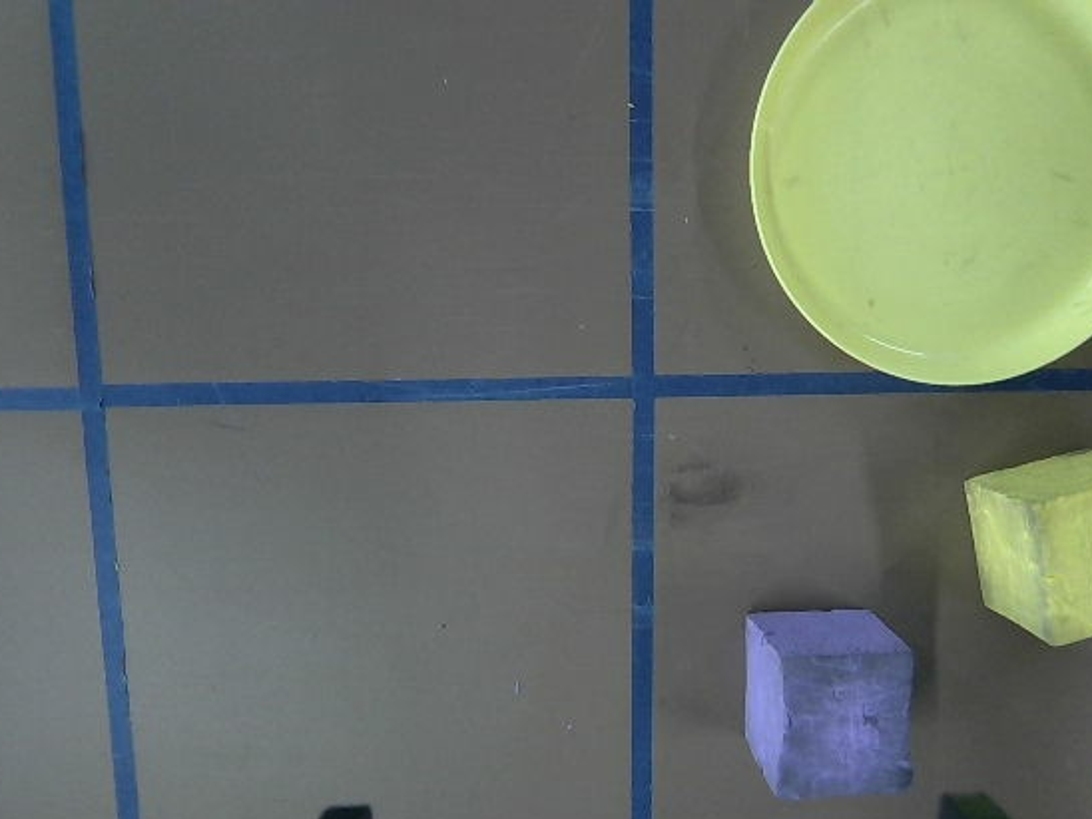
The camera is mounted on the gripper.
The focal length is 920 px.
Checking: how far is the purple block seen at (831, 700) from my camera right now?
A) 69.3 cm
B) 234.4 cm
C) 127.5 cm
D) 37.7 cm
D
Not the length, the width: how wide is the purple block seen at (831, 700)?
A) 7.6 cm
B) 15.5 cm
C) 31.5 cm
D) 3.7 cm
A
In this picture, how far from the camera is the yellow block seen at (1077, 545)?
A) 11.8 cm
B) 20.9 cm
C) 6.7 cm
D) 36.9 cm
D
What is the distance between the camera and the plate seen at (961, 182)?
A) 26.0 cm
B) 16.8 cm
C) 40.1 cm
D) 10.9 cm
C
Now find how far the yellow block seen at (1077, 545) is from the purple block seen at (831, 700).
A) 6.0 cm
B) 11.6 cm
B
